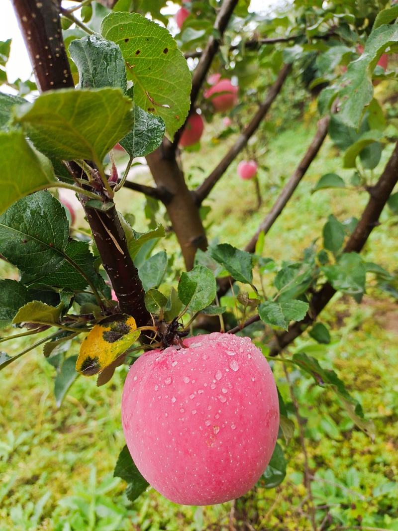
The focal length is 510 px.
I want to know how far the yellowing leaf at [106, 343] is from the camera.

0.244m

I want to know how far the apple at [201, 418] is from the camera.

0.246m

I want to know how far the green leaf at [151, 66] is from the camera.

0.244m

